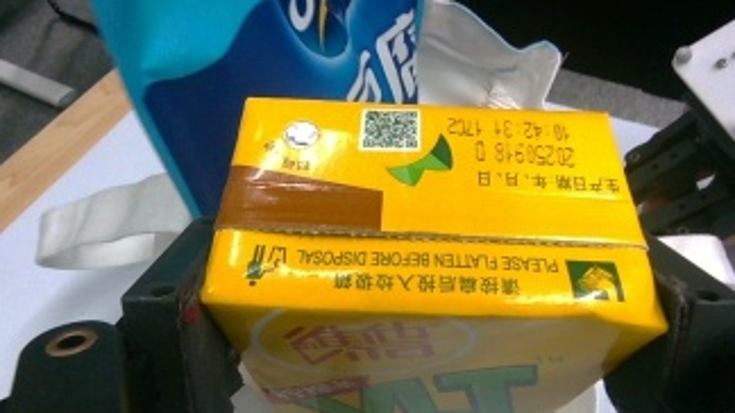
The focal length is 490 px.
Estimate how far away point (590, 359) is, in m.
0.083
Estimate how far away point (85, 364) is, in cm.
6.3
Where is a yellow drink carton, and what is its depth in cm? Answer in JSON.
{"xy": [432, 298], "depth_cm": 7.2}
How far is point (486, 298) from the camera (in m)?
0.072
